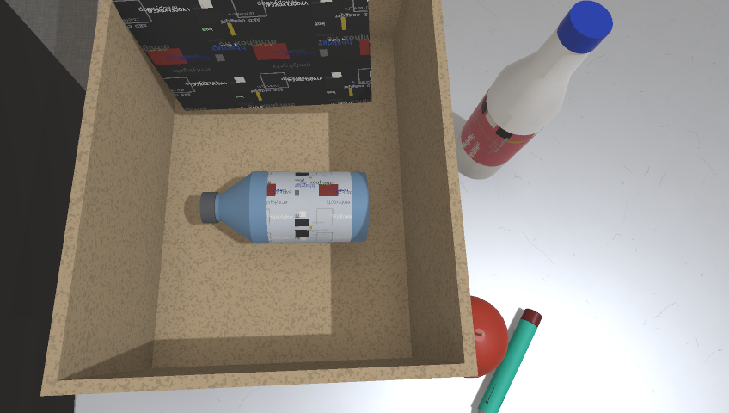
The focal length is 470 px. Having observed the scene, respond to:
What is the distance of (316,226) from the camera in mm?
425

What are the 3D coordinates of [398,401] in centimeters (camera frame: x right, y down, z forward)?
(3.3, 18.7, 44.7)

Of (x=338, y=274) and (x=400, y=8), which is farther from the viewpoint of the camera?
(x=400, y=8)

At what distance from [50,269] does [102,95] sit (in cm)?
87.4

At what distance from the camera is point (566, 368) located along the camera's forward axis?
1.552ft

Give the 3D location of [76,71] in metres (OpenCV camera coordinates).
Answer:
(-0.890, -0.416, 1.445)

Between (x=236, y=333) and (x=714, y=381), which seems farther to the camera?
(x=714, y=381)

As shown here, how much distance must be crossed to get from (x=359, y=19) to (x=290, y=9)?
5.4 cm

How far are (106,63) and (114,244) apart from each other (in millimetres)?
133

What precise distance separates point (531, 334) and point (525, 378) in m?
0.045

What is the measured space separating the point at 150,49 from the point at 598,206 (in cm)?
48.6

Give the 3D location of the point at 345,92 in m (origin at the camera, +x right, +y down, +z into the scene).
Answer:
(-0.019, -0.112, 0.461)

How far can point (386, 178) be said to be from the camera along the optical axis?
20.01 inches

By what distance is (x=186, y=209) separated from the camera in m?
0.476

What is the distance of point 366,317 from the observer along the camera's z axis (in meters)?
0.464

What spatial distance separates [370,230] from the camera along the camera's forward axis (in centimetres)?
49.0

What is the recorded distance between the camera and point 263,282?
0.463m

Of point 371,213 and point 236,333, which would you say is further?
point 371,213

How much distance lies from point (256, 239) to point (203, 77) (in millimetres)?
159

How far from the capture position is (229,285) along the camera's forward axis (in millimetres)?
459

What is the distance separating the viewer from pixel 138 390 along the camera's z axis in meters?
0.274
